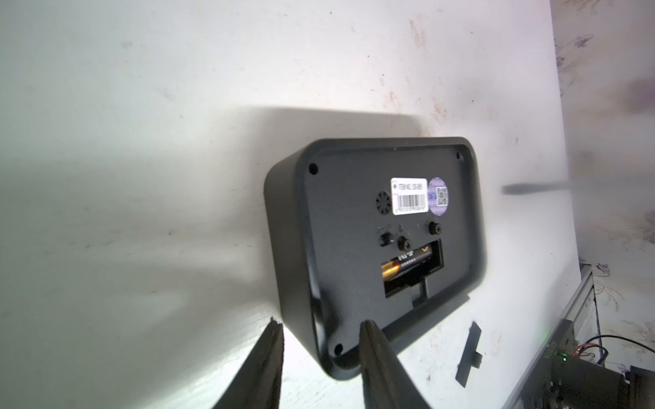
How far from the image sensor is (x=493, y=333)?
0.259 meters

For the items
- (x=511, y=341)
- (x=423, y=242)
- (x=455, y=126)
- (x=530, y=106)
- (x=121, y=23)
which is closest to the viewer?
(x=121, y=23)

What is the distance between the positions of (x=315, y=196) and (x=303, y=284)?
0.117 feet

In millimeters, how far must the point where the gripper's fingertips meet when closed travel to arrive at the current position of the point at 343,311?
14

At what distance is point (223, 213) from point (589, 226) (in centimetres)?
75.3

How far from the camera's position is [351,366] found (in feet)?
0.343

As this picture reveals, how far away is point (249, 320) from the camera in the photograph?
11.8 centimetres

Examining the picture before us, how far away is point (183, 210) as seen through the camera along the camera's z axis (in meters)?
0.104

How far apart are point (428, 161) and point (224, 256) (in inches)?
4.99

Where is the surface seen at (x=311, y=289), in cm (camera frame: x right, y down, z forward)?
(-0.5, 3.4, 9.5)

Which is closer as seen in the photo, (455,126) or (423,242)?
(423,242)

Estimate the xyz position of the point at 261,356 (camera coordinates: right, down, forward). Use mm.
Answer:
(-20, 46, 73)

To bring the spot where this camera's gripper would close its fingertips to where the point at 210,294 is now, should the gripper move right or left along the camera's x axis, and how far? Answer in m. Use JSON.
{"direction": "left", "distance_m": 0.054}

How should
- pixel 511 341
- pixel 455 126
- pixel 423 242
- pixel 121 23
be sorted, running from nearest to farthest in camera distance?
pixel 121 23 < pixel 423 242 < pixel 455 126 < pixel 511 341

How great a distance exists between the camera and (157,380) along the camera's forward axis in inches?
3.82

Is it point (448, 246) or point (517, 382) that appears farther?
point (517, 382)

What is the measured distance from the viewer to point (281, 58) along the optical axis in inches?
5.16

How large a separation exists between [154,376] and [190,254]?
4.8 cm

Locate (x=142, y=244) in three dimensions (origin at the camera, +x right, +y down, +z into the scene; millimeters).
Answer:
(-75, 17, 96)

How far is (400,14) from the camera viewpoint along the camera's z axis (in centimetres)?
19.1

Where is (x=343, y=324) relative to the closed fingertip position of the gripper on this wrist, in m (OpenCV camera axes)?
(0.009, 0.002, 0.009)

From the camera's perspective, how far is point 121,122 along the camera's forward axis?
93 mm

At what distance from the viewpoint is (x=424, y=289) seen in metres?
0.136

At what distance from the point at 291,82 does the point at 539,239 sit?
1.397ft

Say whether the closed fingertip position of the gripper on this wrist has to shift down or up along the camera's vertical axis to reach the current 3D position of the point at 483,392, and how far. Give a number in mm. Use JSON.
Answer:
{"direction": "down", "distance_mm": 138}

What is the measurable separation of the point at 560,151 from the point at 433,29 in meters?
0.407

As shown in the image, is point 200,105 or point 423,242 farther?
point 423,242
